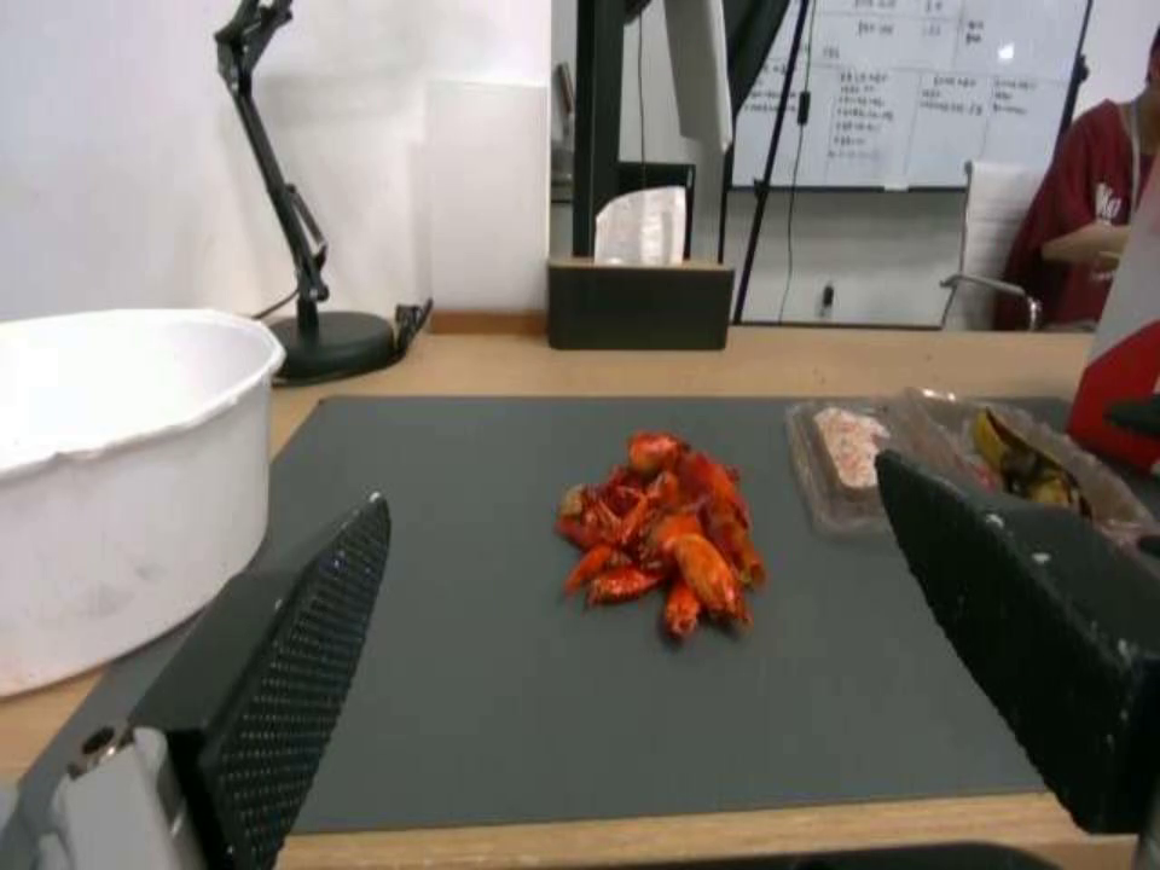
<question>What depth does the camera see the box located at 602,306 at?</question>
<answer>Looking through the camera, the box located at 602,306 is about 0.713 meters away.</answer>
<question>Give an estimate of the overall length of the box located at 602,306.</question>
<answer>Based on the photo, the length of the box located at 602,306 is estimated at 0.225 meters.</answer>
